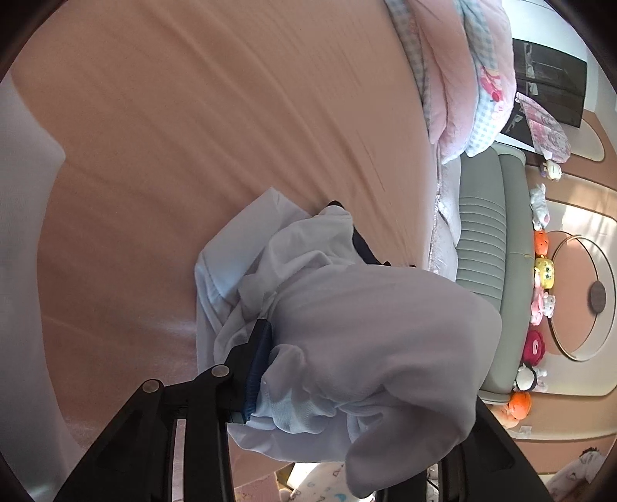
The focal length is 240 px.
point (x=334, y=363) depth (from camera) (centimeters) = 7.8
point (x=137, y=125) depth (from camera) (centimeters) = 6.5
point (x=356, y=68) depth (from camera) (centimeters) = 20.3
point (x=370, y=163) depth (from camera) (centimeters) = 24.6
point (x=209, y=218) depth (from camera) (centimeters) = 10.4
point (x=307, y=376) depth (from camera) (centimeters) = 7.9
